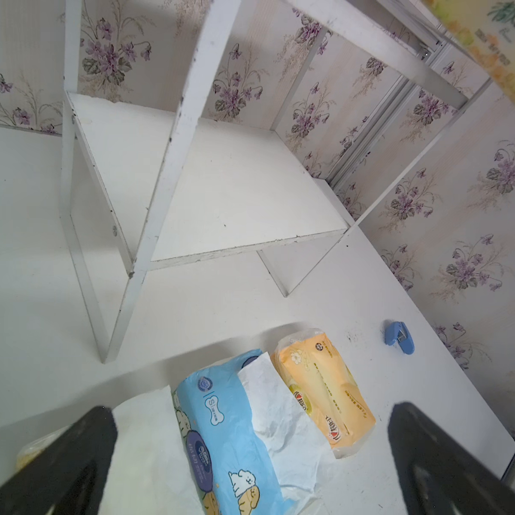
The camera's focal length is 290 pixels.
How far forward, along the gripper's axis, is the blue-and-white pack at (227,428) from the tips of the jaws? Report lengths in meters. 0.106 m
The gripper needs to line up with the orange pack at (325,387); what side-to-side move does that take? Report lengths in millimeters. Right 91 mm
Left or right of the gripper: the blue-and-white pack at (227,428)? Left
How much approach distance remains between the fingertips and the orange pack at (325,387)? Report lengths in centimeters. 20.0 cm
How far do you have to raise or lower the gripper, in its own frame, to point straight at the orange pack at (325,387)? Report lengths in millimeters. Down 228 mm
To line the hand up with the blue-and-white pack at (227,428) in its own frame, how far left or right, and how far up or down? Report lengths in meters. Left 0.025 m, then down 0.164 m
